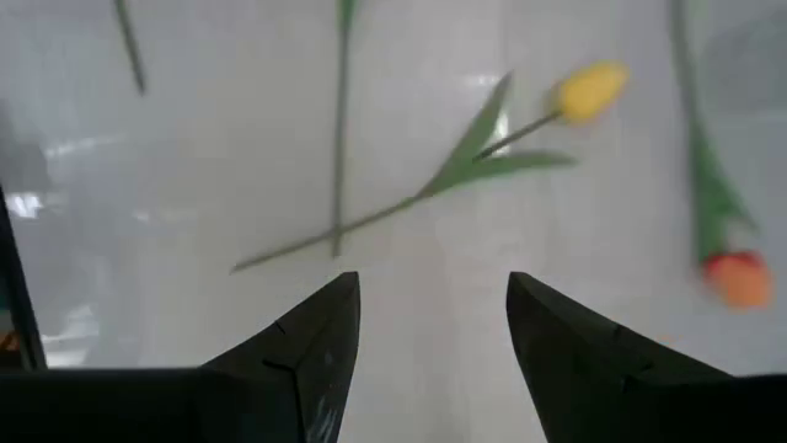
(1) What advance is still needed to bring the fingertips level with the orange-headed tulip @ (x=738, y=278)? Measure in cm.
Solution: 17 centimeters.
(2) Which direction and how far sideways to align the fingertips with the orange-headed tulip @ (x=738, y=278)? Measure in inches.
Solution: 10 inches to the right.
